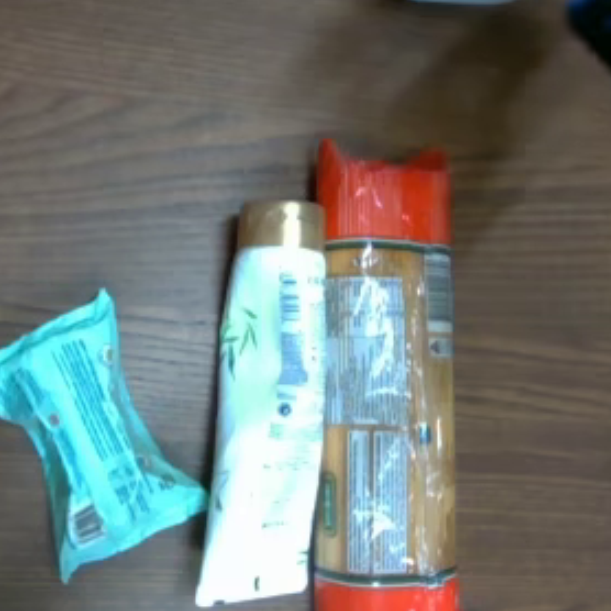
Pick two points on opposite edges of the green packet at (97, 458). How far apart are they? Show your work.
Real span ≈ 11.9 cm
Endpoints: (31, 332), (140, 540)
Span in pixels = √((140 - 31)² + (540 - 332)²) = 235 px
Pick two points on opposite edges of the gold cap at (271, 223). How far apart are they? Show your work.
Real span ≈ 4.5 cm
Endpoints: (238, 223), (321, 225)
Span in pixels = √((321 - 238)² + (225 - 223)²) = 83 px
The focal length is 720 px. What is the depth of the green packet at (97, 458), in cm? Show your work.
Depth = focal length · real span / span in pixels = 720 · 11.9 / 235 = 36.5 cm
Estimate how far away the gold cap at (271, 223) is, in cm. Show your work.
Depth = focal length · real span / span in pixels = 720 · 4.5 / 83 = 39.0 cm
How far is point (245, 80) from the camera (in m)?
0.423
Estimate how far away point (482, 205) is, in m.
0.449
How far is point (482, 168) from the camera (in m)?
0.452
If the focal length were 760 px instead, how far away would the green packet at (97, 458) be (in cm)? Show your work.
Depth = focal length · real span / span in pixels = 760 · 11.9 / 235 = 38.5 cm
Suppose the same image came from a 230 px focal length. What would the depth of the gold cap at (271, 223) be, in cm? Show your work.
Depth = focal length · real span / span in pixels = 230 · 4.5 / 83 = 12.5 cm
